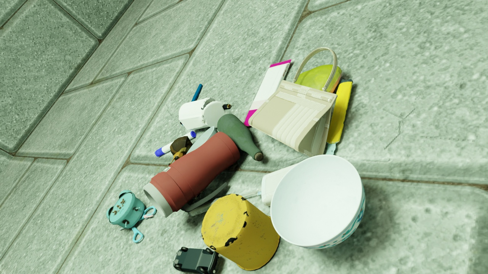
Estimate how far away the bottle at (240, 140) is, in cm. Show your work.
Endpoints: (219, 118), (263, 155)
Physical span ≈ 12.7 cm
Span in the image = sqrt((263 - 219)^2 + (155 - 118)^2) = 57 px
Focal length ≈ 350 px
Depth = focal length * physical span / span in the image = 350 * 12.7 / 57 = 78.0 cm
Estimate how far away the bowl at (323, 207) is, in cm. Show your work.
Endpoints: (270, 202), (365, 201)
Physical span ≈ 14.0 cm
Span in the image = sqrt((365 - 270)^2 + (202 - 201)^2) = 95 px
Depth = focal length * physical span / span in the image = 350 * 14.0 / 95 = 51.6 cm
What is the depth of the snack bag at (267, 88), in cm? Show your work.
Endpoints: (290, 59), (246, 126)
Physical span ≈ 19.4 cm
Span in the image = sqrt((290 - 246)^2 + (126 - 59)^2) = 80 px
Depth = focal length * physical span / span in the image = 350 * 19.4 / 80 = 84.9 cm
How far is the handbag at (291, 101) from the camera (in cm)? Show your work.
Endpoints: (332, 50), (282, 143)
Physical span ≈ 20.3 cm
Span in the image = sqrt((332 - 282)^2 + (143 - 50)^2) = 106 px
Depth = focal length * physical span / span in the image = 350 * 20.3 / 106 = 67.0 cm
